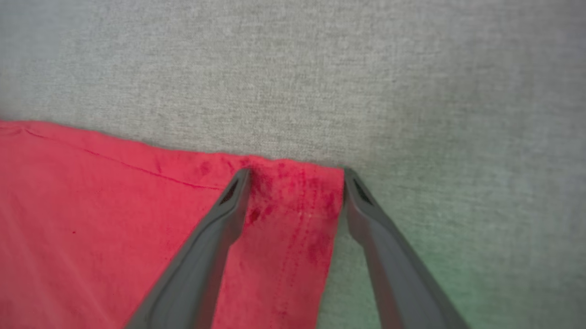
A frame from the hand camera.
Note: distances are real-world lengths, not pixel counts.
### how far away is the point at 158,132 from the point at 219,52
5.0 cm

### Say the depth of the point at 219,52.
10.6 cm

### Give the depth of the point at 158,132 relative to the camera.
11.2 cm

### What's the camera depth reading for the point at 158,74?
11.3 cm

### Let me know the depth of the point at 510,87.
7.8 cm

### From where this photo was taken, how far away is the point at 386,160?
8.6 cm

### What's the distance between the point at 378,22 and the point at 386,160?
5.7 cm

